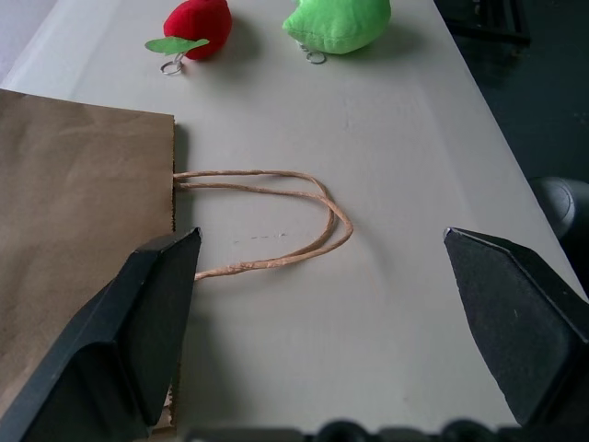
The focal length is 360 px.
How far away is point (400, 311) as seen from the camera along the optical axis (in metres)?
0.181

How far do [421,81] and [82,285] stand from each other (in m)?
0.275

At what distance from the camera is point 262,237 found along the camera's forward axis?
0.200 m

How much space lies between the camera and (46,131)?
0.708 ft

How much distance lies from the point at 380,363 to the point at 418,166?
132mm

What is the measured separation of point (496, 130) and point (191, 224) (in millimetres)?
224

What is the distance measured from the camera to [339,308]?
180 mm

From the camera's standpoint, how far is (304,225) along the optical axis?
0.206 m

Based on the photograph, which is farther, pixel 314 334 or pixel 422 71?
pixel 422 71

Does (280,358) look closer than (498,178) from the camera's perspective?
Yes

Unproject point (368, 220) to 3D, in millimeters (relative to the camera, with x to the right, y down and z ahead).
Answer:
(43, -1, 210)

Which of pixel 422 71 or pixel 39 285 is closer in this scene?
pixel 39 285

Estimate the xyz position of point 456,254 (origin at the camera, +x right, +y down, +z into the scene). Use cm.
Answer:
(4.4, 0.9, 9.8)

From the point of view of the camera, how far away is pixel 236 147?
235 mm

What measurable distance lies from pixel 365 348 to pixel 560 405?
0.110 meters

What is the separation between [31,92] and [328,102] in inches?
8.28

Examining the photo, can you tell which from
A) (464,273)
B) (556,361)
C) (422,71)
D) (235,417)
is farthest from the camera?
(422,71)

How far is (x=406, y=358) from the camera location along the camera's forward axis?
6.60 inches

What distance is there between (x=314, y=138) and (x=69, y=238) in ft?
0.510

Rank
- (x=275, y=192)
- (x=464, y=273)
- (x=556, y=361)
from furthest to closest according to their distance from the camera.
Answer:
(x=275, y=192)
(x=464, y=273)
(x=556, y=361)

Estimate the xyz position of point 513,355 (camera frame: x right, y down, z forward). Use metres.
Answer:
(0.045, 0.028, 0.074)

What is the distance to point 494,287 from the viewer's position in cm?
8.0

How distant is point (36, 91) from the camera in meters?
0.255
